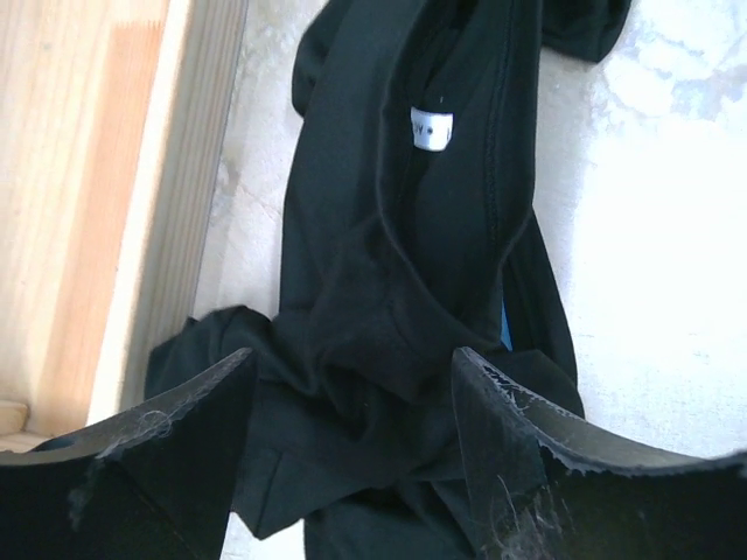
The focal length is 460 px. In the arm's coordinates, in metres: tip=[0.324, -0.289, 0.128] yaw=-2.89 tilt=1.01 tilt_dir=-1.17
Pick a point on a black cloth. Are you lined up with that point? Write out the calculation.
Black cloth: pixel (411, 242)
Spot straight below the gripper: (371, 359)
Gap right in the image ≈ 0.015 m
Gap up in the image ≈ 0.047 m
Image right, in the arm's axes = (cos(yaw), sin(yaw)) = (cos(-2.89), sin(-2.89)) = (-0.969, -0.249)
Image up, in the arm's axes = (-sin(yaw), cos(yaw)) = (0.249, -0.969)
Move = gap right × image right + gap up × image up = 0.015 × (-0.969, -0.249) + 0.047 × (0.249, -0.969) = (-0.003, -0.049) m
Goal = tip + move = (0.324, -0.289) + (-0.003, -0.049) = (0.321, -0.338) m
Distance to move = √((-0.003)² + (-0.049)²) = 0.049 m
Lined up (within 0.02 m)? 0.049 ≥ 0.02, so no
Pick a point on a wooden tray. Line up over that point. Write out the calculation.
Wooden tray: pixel (114, 86)
Spot straight below the gripper: (371, 359)
Gap right in the image ≈ -0.196 m
Gap up in the image ≈ 0.182 m
Image right, in the arm's axes = (cos(yaw), sin(yaw)) = (cos(-2.89), sin(-2.89)) = (-0.969, -0.249)
Image up, in the arm's axes = (-sin(yaw), cos(yaw)) = (0.249, -0.969)
Move = gap right × image right + gap up × image up = -0.196 × (-0.969, -0.249) + 0.182 × (0.249, -0.969) = (0.235, -0.128) m
Goal = tip + move = (0.324, -0.289) + (0.235, -0.128) = (0.559, -0.417) m
Distance to move = √(0.235² + (-0.128)²) = 0.268 m
Already lined up (within 0.02 m)? 0.268 ≥ 0.02, so no
